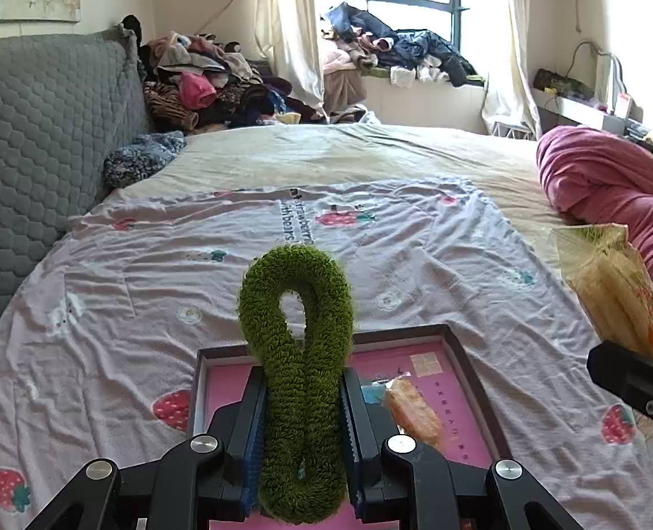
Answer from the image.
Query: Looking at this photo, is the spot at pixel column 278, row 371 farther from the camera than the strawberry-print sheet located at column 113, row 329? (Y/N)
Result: N.
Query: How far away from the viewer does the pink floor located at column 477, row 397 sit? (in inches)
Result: 13.2
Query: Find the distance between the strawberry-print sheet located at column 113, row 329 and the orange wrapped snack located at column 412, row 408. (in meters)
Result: 0.397
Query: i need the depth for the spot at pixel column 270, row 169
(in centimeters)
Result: 95.4
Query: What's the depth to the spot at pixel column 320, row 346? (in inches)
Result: 4.1
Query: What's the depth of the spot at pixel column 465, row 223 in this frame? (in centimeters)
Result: 66.1
